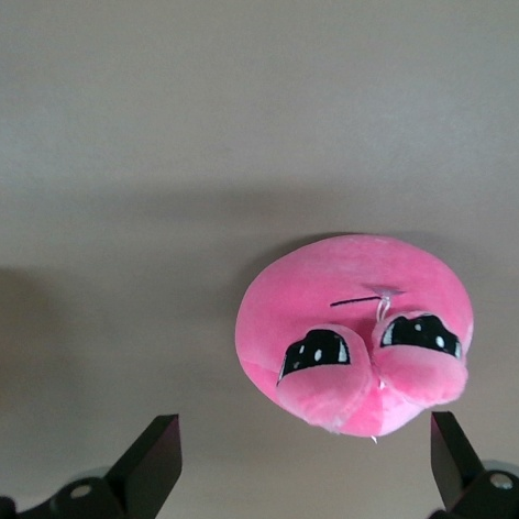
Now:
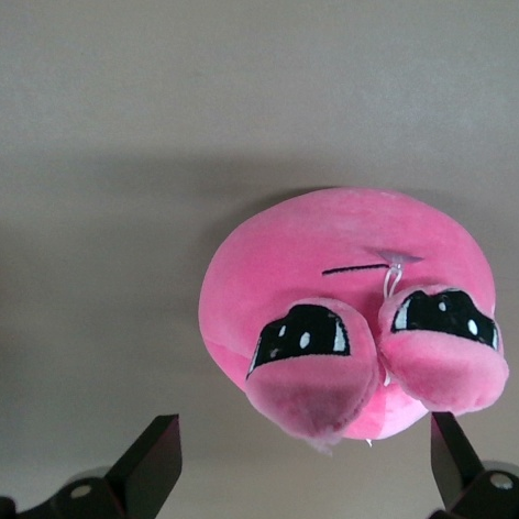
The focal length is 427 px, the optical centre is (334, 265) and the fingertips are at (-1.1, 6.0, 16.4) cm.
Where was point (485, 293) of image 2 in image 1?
[460, 315]
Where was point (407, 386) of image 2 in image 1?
[393, 386]
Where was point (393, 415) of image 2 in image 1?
[389, 413]
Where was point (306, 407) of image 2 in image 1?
[319, 402]
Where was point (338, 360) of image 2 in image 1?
[341, 368]
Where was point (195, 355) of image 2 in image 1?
[231, 374]
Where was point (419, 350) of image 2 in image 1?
[400, 359]
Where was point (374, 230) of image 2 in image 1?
[369, 270]
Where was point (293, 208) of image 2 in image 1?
[306, 254]
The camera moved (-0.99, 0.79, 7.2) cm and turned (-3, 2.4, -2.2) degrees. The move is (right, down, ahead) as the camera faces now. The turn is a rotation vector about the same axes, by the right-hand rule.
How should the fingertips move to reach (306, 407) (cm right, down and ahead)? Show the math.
Match in image 1: (319, 402)
Lens distortion: small
Without the rotation = (319, 402) rotated by (3, -2.4, 2.2) degrees = (297, 377)
Shift in y = 377 − 407 = -30 px
Pixels from centre = 377 − 265 = 112 px
Depth = (focal length × move down − pixels from centre × move ahead) ÷ shift = (427 × 0.79 − 112 × 7.2) ÷ (-30) = (337.33 − 806.4) ÷ (-30) = -469.07 ÷ (-30) = 15.6 cm
Right of the camera = (x − centre x) × depth ÷ focal length = (306 − 334) × 15.6 ÷ 427 = -1.0 cm
Down from the camera = (y − centre y) × depth ÷ focal length = (407 − 265) × 15.6 ÷ 427 = 5.2 cm
Offset = (right, down, depth) − fingertips = (-1.0, 5.2, 15.6) − (-1.1, 6.0, 16.4) = (0.1, -0.8, -0.8) cm
Between the fingers? yes
